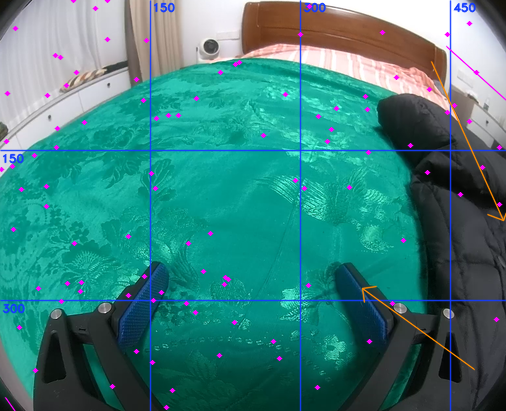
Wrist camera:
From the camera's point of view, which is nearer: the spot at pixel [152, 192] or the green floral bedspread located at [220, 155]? The spot at pixel [152, 192]
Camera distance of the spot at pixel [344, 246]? 13.2cm
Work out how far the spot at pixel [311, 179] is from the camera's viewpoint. 18.0cm
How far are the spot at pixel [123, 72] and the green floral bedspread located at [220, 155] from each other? 227.5cm
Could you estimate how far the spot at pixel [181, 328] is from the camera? 9.3cm
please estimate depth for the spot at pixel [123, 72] 147.9cm
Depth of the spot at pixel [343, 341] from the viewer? 8.7cm
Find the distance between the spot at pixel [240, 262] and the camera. 12.5cm
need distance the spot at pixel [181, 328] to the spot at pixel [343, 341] 9.1cm
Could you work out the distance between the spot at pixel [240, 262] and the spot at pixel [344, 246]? 7.3cm
